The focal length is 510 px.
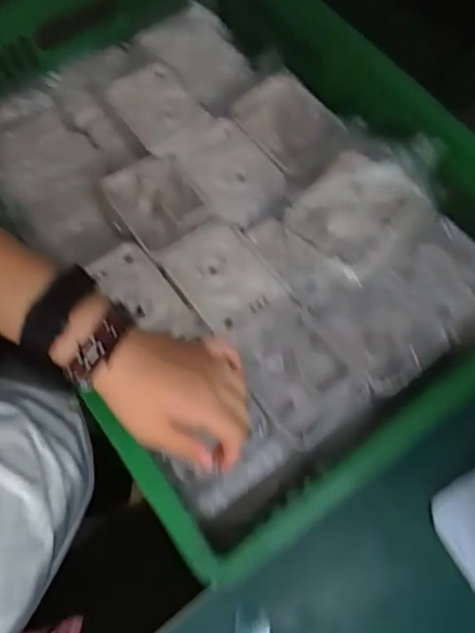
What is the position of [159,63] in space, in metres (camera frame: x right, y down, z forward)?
(-0.105, -0.341, 0.658)

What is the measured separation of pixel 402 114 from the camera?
565 mm

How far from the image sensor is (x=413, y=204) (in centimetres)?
53.8

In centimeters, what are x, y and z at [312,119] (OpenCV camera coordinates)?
(9.3, -24.3, 61.6)

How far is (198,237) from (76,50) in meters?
0.353

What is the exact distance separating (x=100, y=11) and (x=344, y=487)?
2.206 ft

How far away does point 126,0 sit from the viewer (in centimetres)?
66.1

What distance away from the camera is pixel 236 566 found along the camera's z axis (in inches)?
15.75

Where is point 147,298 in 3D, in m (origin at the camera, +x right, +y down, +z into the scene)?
(-0.097, -0.020, 0.547)

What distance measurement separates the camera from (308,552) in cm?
54.5

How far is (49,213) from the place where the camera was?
1.991ft

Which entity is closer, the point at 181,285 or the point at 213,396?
the point at 213,396

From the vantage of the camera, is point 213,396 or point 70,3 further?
point 70,3

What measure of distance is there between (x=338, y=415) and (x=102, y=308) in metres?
0.276

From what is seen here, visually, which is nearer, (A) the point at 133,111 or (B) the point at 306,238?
(B) the point at 306,238

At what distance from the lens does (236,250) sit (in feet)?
1.909

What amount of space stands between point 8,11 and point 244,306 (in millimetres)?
549

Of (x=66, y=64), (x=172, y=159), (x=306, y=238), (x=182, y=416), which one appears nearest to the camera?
(x=182, y=416)

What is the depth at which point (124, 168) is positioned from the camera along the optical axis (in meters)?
0.612

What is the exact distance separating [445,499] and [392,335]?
0.170m

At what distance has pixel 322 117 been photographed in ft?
2.004

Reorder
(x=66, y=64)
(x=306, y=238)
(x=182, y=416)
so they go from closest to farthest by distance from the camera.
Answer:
(x=182, y=416) → (x=306, y=238) → (x=66, y=64)

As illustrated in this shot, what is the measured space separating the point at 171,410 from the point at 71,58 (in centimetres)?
57.4
